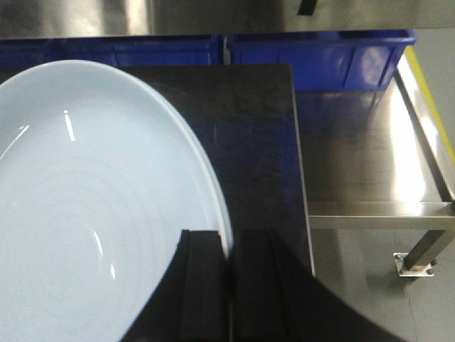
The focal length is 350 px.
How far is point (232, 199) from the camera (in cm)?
34.0
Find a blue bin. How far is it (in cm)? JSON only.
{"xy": [173, 50], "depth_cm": 95.8}
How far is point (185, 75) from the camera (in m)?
0.47
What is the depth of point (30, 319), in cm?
15.9
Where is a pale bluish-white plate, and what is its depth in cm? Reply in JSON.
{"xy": [106, 174], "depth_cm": 16.6}
